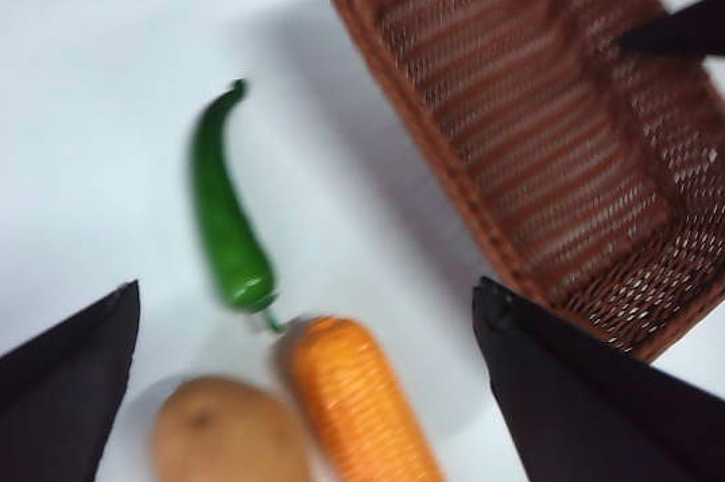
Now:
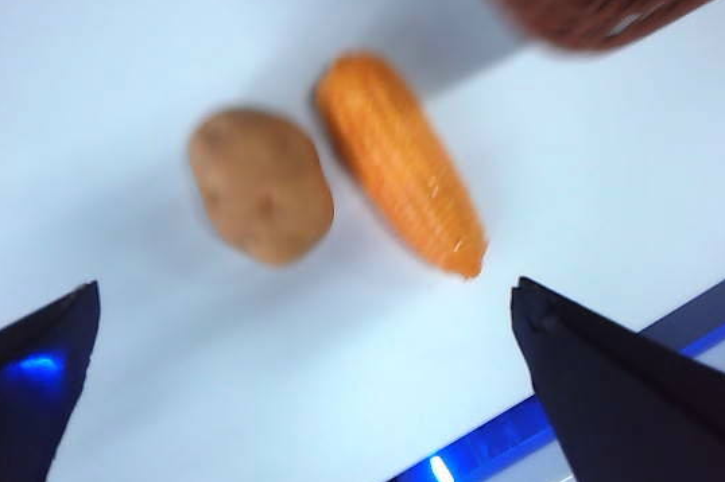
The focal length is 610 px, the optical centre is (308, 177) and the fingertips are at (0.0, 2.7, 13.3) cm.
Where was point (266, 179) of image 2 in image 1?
[267, 480]
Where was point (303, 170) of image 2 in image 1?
[302, 471]
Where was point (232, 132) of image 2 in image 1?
[222, 413]
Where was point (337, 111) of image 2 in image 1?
[323, 387]
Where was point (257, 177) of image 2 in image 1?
[257, 478]
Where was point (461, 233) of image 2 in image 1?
out of view
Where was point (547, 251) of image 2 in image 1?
out of view
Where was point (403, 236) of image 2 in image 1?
out of view
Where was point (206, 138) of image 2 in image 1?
[187, 419]
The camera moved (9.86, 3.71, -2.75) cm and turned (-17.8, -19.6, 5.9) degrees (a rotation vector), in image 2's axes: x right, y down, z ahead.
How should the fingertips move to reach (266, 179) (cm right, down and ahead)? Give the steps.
Match in image 1: (267, 480)
Lens distortion: small
Corrected for the turn = (267, 480) rotated by (17.8, 19.6, -5.9) degrees = (496, 268)
Shift in x = 496 - 266 = 230 px
Pixels from centre = 496 - 308 = 188 px
Depth = (focal length · move right - pixels from centre · move ahead) / shift = (610 · 9.86 - 188 · (-2.75)) / 230 = (6014.6 - (-517)) / 230 = 6531.6 / 230 = 28.4 cm
Right of the camera = (x - centre x) · depth / focal length = (266 - 308) · 28.4 / 610 = -2.0 cm
Down from the camera = (y - centre y) · depth / focal length = (179 - 177) · 28.4 / 610 = 0.1 cm
Offset = (right, down, depth) - fingertips = (-2.0, 0.1, 28.4) - (0.0, 2.7, 13.3) = (-2.0, -2.6, 15.1) cm
Between the fingers? no
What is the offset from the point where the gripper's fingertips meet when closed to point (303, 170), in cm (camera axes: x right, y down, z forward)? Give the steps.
Match in image 1: (302, 471)
Lens distortion: small
Corrected for the turn = (302, 471) rotated by (17.8, 19.6, -5.9) degrees = (531, 260)
Shift in x = 531 - 303 = 228 px
Pixels from centre = 531 - 308 = 223 px
Depth = (focal length · move right - pixels from centre · move ahead) / shift = (610 · 9.86 - 223 · (-2.75)) / 228 = (6014.6 - (-613.25)) / 228 = 6627.85 / 228 = 29.1 cm
Right of the camera = (x - centre x) · depth / focal length = (303 - 308) · 29.1 / 610 = -0.2 cm
Down from the camera = (y - centre y) · depth / focal length = (170 - 177) · 29.1 / 610 = -0.3 cm
Offset = (right, down, depth) - fingertips = (-0.2, -0.3, 29.1) - (0.0, 2.7, 13.3) = (-0.2, -3.0, 15.8) cm
Between the fingers? no
